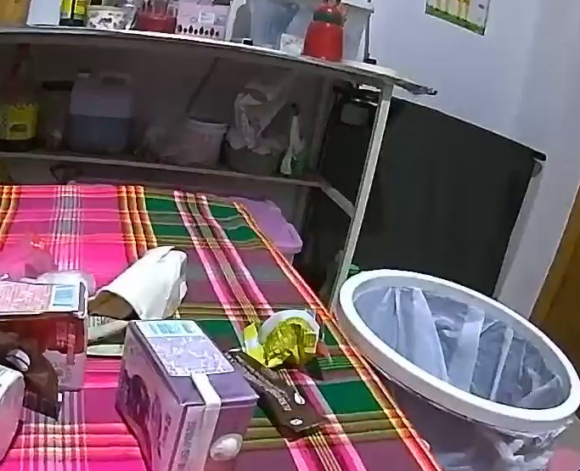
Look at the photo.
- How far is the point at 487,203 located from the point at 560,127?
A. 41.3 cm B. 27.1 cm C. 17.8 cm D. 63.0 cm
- A.
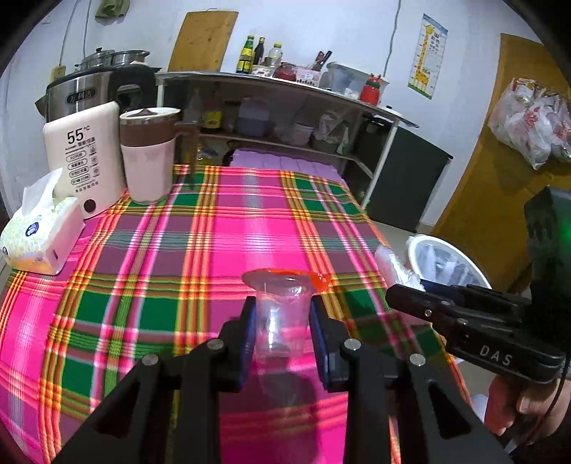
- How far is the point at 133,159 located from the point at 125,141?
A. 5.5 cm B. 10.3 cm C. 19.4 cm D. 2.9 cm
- D.
